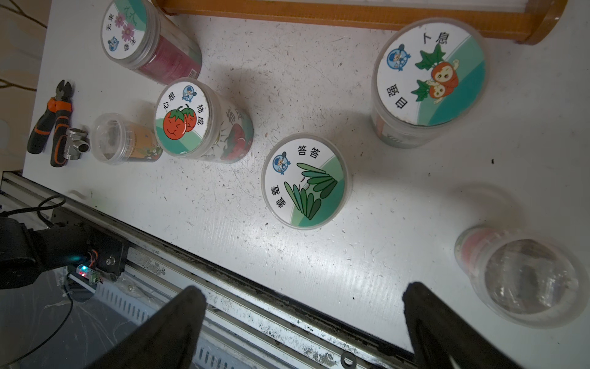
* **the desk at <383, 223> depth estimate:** 9.8 inches
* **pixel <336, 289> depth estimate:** 10.3 inches
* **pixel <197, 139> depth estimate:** 8.7 inches
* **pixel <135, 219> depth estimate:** 14.1 inches
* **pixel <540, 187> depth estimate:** 8.2 inches
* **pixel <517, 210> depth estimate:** 8.4 inches
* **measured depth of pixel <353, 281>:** 10.1 inches
